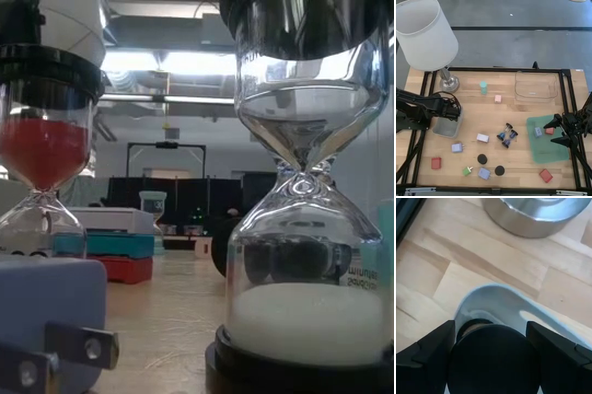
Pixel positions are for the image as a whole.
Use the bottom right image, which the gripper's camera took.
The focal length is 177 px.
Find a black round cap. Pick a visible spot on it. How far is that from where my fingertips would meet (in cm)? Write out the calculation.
Where the fingertips would meet: at (489, 328), depth ≈ 11.0 cm
Black round cap: at (494, 358), depth ≈ 8.7 cm
Forward = object depth - fingertip depth = 8.7 - 11.0 = -2.3 cm
Right of the fingertips ≈ 0.0 cm
Down from the fingertips ≈ 1.1 cm
Straight-line distance = √(forward² + right² + down²) = √((-2.3)² + 0.0² + 1.1²) = 2.5 cm
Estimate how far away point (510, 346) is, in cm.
8.7
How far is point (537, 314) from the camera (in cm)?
19.6
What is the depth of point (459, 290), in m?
0.198
